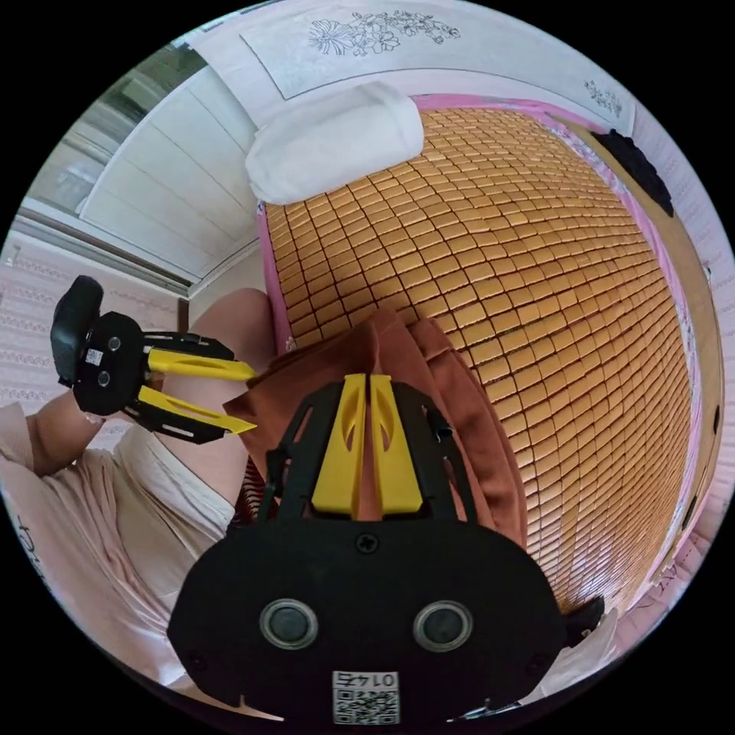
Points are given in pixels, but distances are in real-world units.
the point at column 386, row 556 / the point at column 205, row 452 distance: 11.9 inches
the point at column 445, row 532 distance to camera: 1.8 inches
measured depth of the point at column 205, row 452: 9.2 inches
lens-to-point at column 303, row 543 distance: 1.7 inches
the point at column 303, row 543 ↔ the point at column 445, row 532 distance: 1.5 inches
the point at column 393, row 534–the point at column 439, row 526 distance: 0.5 inches
